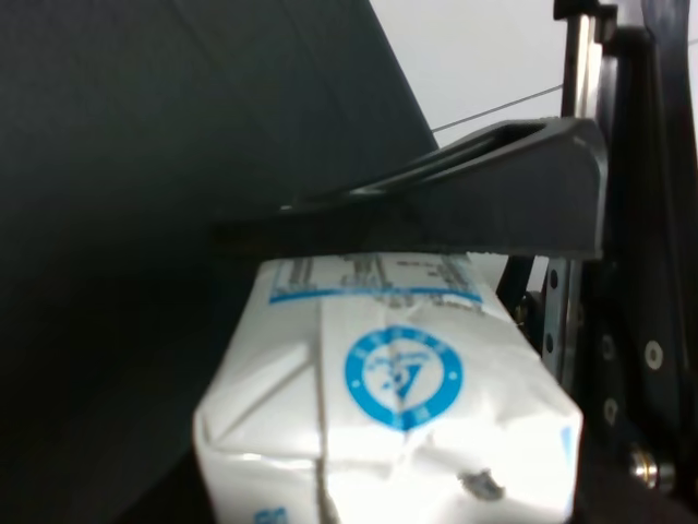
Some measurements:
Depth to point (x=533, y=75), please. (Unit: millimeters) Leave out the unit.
672

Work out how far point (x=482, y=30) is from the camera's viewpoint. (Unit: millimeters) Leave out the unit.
653

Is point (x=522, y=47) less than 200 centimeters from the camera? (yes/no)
yes

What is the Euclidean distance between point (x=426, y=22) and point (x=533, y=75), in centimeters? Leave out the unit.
12.1

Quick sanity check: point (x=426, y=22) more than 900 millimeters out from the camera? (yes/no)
no

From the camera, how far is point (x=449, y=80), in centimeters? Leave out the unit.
68.8

